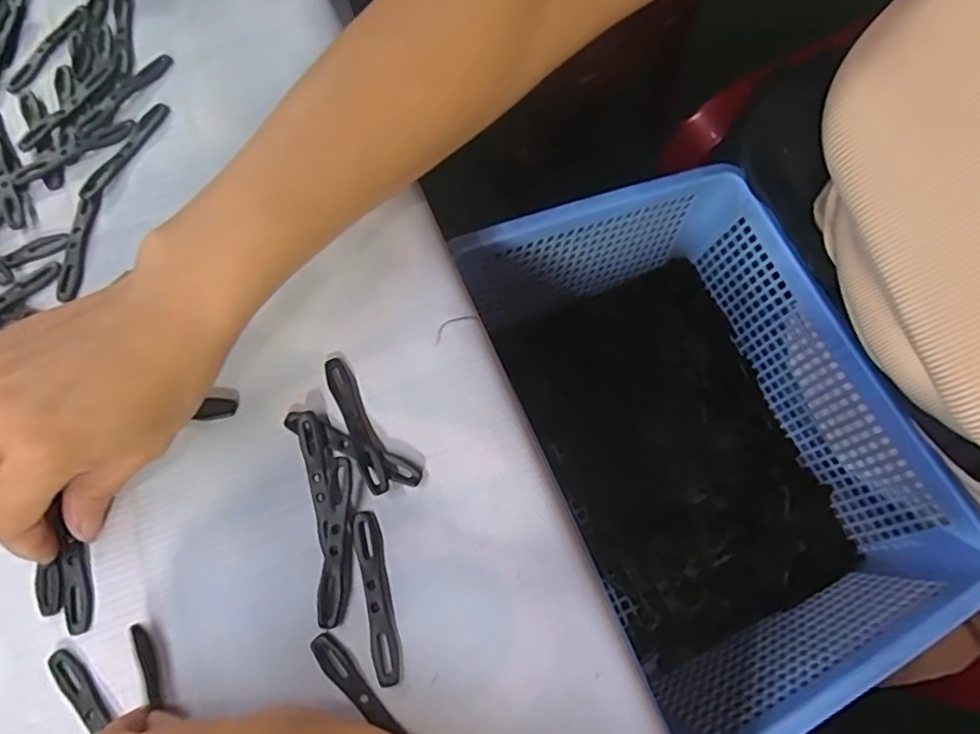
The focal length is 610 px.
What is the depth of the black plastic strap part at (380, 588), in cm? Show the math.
Opposite edges: (363, 510), (392, 686)
Physical span ~ 7.4 cm
Span in pixels = sqrt((392 - 363)**2 + (686 - 510)**2) = 178 px
Distance from the camera = focal length * physical span / span in pixels = 610 * 7.4 / 178 = 25.4 cm
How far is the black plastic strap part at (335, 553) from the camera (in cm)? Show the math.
Opposite edges: (346, 457), (330, 629)
Physical span ~ 7.3 cm
Span in pixels = sqrt((346 - 330)**2 + (629 - 457)**2) = 173 px
Distance from the camera = focal length * physical span / span in pixels = 610 * 7.3 / 173 = 25.7 cm
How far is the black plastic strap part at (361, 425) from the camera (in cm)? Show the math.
Opposite edges: (333, 357), (384, 493)
Physical span ~ 6.6 cm
Span in pixels = sqrt((384 - 333)**2 + (493 - 357)**2) = 145 px
Distance from the camera = focal length * physical span / span in pixels = 610 * 6.6 / 145 = 27.8 cm
